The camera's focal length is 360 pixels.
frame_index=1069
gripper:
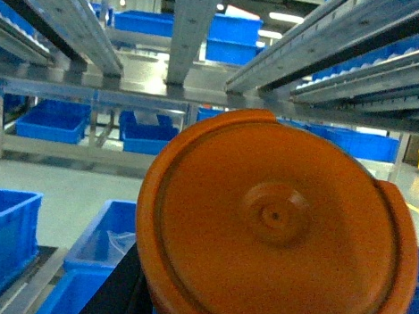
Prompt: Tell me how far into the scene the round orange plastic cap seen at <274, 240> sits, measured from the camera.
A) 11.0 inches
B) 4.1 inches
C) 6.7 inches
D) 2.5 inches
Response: D

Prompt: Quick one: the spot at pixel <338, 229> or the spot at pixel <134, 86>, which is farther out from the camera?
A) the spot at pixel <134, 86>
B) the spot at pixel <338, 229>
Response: A

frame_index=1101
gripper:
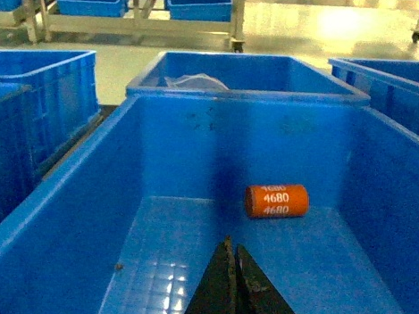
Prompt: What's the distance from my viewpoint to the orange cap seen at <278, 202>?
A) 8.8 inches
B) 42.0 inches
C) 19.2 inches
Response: C

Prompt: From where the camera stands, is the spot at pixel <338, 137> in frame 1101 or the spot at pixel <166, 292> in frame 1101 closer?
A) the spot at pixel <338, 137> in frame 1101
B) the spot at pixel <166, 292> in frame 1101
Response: B

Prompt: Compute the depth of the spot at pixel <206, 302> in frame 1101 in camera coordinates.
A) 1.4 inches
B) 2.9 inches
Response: B

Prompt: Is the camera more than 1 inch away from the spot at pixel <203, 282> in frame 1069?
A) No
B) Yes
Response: B

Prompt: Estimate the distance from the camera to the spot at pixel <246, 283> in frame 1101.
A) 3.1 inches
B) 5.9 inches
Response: A

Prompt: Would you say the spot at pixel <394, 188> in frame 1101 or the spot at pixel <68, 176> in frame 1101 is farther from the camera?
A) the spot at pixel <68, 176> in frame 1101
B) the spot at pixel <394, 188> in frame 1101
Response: B

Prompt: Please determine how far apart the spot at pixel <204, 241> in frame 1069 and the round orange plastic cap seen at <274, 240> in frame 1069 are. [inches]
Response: 0.5 inches.

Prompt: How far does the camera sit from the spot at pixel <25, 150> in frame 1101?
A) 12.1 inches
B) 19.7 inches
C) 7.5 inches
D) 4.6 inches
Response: B

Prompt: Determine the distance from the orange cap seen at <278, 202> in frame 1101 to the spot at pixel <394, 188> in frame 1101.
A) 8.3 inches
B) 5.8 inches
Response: B

